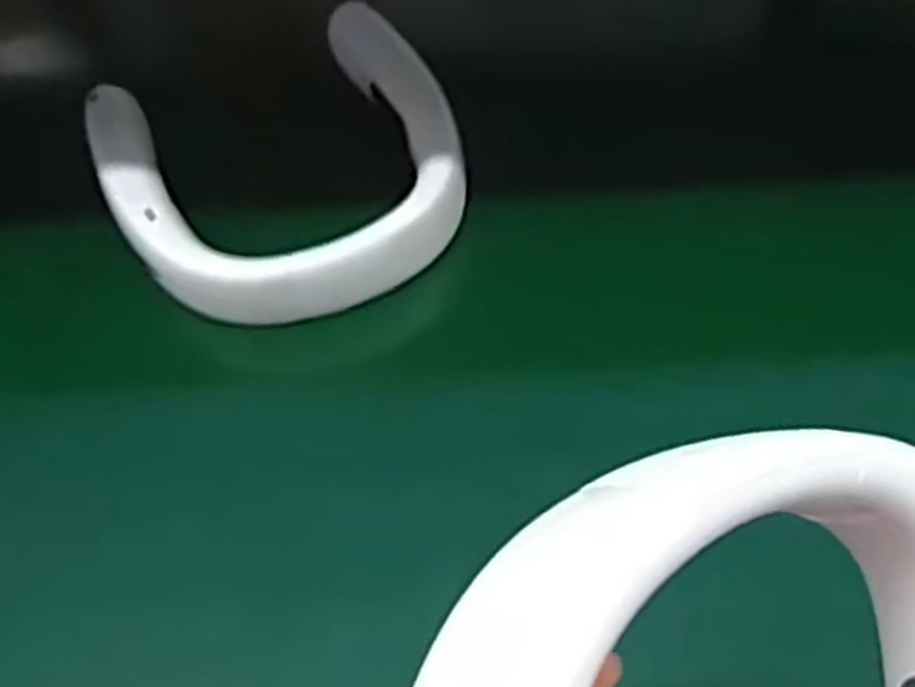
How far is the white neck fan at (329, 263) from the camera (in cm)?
58.4
